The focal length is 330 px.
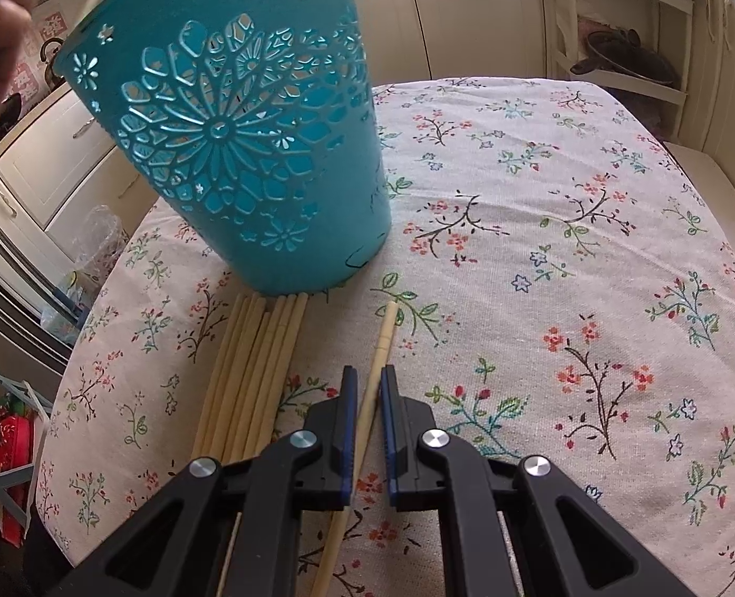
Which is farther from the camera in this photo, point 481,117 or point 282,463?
point 481,117

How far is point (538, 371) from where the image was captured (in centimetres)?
11.3

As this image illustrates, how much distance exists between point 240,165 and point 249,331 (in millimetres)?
88

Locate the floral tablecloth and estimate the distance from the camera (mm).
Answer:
(581, 261), 134 mm

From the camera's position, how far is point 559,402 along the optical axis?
10.3 cm

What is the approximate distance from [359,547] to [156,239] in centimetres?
27.7

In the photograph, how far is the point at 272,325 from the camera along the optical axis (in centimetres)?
15.6

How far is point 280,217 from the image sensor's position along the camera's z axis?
4.77 inches

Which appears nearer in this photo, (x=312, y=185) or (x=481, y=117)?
(x=312, y=185)

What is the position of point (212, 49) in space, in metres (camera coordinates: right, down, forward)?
(-0.042, -0.068, 0.061)

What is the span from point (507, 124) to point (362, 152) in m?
0.17

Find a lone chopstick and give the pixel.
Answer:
(382, 346)

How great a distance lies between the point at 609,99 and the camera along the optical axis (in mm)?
212

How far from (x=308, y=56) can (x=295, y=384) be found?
5.05 inches

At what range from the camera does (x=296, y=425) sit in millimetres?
126

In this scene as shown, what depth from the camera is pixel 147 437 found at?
5.32 inches

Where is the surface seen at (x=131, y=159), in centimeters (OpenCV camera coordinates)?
(-9.1, -5.3, 9.1)

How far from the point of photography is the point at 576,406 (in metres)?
0.10

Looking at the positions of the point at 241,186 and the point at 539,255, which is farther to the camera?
the point at 539,255
